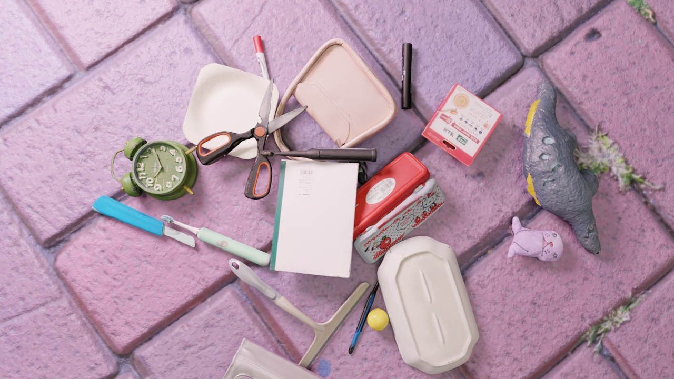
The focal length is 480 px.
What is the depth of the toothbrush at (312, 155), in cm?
88.7
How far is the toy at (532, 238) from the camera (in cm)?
93.6
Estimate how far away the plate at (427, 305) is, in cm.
91.5
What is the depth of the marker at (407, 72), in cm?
96.0
